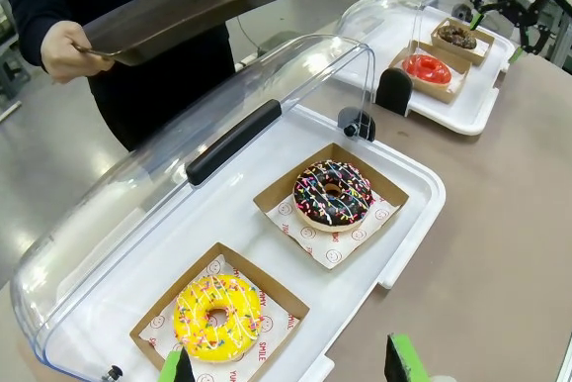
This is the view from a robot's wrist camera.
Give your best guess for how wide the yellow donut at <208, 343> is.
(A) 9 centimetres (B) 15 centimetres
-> (A)
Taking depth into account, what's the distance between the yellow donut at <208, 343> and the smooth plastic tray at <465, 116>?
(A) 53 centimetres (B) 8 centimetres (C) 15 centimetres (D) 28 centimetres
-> (A)
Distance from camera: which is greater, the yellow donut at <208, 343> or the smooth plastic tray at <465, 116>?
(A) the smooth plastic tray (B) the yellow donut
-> (A)
